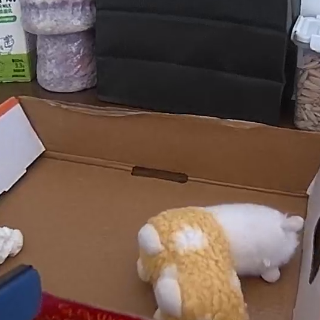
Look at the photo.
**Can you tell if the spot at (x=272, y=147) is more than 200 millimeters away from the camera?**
Yes.

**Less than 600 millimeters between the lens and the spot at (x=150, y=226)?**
Yes.

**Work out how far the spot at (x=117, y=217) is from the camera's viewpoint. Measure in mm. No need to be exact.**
402 millimeters.

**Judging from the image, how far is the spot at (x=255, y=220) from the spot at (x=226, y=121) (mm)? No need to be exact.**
122 millimeters.

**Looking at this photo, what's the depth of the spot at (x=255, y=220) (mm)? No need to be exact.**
315 millimeters.

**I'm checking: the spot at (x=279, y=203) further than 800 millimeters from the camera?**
No.

